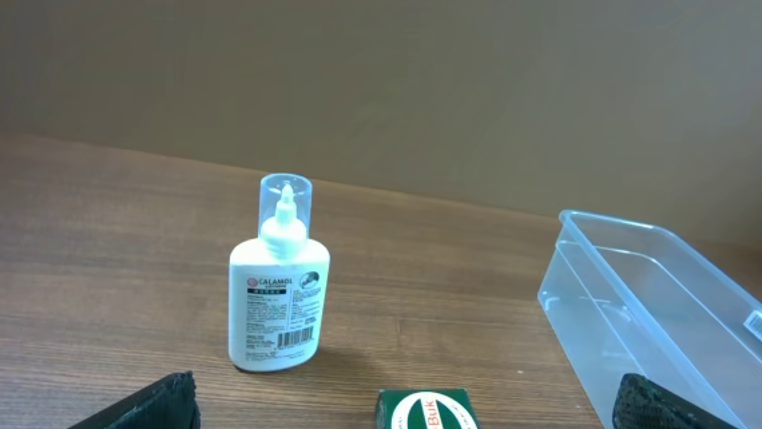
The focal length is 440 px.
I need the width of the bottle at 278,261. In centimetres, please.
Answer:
around 6.0 centimetres
